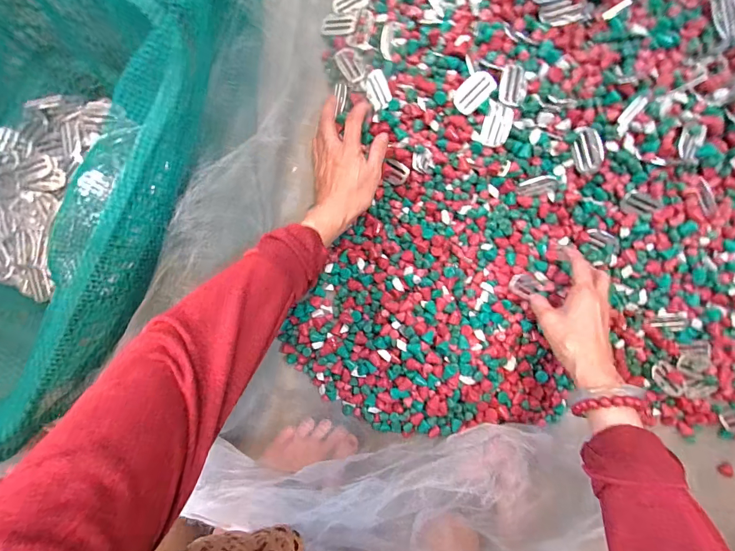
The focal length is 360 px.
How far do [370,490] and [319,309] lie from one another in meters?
0.211

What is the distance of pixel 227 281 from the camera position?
28.9 cm

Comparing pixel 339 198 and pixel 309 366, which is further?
pixel 309 366

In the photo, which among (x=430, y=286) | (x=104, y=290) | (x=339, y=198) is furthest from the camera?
(x=430, y=286)

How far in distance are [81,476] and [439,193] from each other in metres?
0.409

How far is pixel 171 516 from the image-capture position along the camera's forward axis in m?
0.191

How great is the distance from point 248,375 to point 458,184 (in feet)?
1.038

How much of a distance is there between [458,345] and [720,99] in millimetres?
365

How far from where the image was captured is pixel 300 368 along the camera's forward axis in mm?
466

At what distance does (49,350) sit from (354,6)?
0.497m

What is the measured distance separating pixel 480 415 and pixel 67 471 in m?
0.410

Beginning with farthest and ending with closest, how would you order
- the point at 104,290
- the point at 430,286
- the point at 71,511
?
the point at 430,286 > the point at 104,290 > the point at 71,511

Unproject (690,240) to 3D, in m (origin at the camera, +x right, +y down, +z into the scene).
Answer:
(0.375, -0.041, 0.422)

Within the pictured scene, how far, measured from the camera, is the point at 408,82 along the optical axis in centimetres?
43.1

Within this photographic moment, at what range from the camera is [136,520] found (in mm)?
158

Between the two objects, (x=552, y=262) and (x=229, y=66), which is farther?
(x=552, y=262)

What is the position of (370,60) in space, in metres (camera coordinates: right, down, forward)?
(0.004, -0.266, 0.452)

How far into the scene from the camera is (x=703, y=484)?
0.461m

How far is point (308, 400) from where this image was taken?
46.9 cm

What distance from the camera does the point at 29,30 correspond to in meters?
0.449

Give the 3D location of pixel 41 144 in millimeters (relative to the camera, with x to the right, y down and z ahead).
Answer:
(-403, -162, 451)

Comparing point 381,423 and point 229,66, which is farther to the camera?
point 381,423

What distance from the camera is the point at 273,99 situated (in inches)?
15.04
